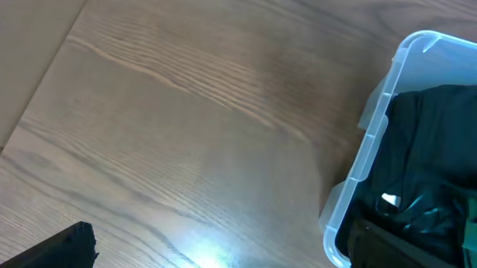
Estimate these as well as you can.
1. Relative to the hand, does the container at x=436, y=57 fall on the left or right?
right
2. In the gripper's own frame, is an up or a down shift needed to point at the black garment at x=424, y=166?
down
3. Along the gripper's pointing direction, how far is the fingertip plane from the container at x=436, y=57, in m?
roughly 0.262 m
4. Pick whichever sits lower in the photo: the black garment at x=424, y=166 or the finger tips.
the finger tips
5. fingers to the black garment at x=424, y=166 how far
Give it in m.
roughly 0.327 m
